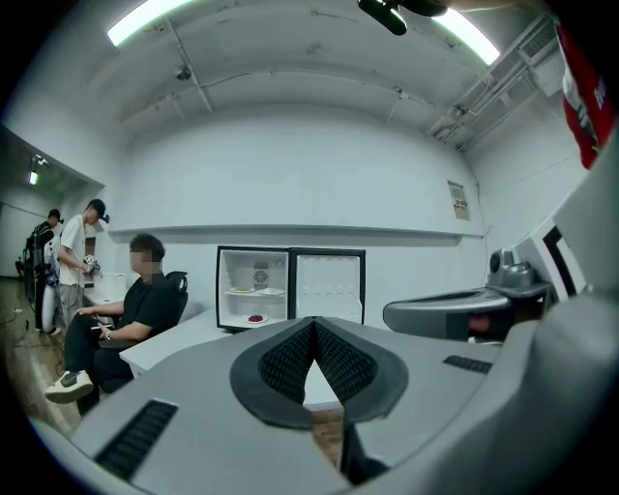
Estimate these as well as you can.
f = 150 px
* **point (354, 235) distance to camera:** 1.37 m.
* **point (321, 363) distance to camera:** 0.09 m.
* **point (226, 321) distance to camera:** 0.71 m.
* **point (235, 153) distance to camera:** 1.26 m.
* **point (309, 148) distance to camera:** 1.34 m.
